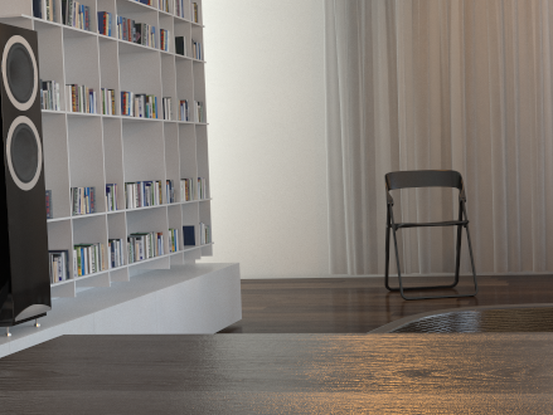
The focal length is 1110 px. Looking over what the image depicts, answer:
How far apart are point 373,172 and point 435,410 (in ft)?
22.7

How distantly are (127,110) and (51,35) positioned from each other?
71 centimetres

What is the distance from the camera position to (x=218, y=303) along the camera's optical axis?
5.59 meters

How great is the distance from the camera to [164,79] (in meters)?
5.46

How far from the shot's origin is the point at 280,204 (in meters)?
8.19

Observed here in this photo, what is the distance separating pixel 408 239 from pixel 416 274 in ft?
1.48

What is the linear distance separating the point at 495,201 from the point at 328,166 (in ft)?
3.88

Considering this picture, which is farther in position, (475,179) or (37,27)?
(475,179)

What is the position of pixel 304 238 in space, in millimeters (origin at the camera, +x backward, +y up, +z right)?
(-8158, -227, 204)

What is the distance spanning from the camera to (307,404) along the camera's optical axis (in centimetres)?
80

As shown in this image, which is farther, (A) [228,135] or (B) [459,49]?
(A) [228,135]

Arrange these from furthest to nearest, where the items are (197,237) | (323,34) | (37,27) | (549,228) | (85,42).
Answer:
(323,34) → (549,228) → (197,237) → (85,42) → (37,27)

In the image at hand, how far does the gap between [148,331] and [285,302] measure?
7.32 ft

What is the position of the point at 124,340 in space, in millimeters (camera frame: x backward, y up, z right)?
(-1141, -136, -155)

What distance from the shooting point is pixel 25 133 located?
3729 mm

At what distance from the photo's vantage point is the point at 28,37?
12.3ft

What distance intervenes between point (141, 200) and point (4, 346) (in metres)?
1.65

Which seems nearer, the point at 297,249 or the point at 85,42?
the point at 85,42

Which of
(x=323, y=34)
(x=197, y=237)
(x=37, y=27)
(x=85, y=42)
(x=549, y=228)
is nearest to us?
(x=37, y=27)

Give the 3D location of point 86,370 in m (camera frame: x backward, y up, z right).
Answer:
(-0.98, -0.14, -0.17)

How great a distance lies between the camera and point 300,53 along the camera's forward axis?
8.10 meters

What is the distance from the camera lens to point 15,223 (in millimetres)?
3623

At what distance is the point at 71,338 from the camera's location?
45.9 inches
